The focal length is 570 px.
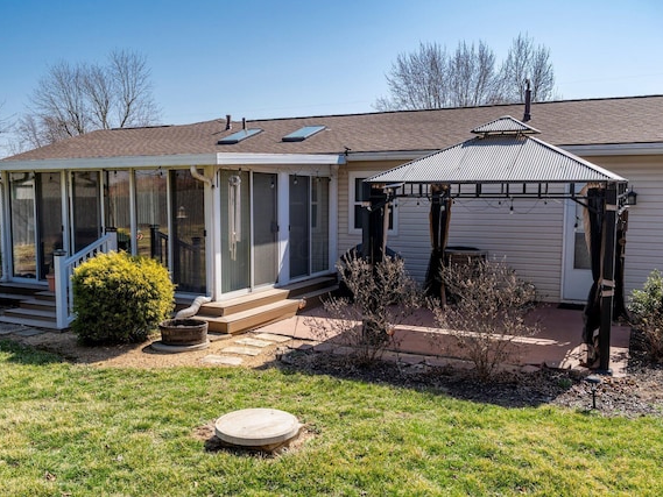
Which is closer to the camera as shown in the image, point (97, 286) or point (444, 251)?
point (97, 286)

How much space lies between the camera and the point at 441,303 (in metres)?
8.94

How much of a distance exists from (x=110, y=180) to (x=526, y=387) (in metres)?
6.85

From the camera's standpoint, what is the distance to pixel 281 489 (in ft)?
11.2

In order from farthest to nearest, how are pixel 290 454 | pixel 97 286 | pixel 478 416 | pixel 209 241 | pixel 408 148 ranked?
pixel 408 148
pixel 209 241
pixel 97 286
pixel 478 416
pixel 290 454

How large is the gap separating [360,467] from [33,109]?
30.6 meters

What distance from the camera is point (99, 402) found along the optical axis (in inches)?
195

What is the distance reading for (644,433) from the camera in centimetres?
420

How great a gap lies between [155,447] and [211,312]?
3.84 m

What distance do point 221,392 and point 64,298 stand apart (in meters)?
3.75

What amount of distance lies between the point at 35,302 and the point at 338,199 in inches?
209

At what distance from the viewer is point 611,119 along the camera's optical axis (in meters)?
9.69

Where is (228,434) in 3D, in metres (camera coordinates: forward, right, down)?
(3.91, -0.70, 1.27)

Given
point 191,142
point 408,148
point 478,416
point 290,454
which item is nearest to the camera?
point 290,454

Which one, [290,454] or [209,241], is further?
[209,241]

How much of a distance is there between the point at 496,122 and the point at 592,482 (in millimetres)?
5182

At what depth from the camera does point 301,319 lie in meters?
8.44

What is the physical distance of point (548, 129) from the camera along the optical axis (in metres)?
9.71

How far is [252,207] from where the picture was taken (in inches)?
341

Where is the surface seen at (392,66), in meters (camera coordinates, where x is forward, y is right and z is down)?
(26.65, 2.81, -8.45)

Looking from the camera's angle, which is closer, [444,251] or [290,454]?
[290,454]

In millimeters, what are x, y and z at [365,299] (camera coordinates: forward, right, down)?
(6255, 368, 560)

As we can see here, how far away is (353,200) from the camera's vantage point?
10.5 metres
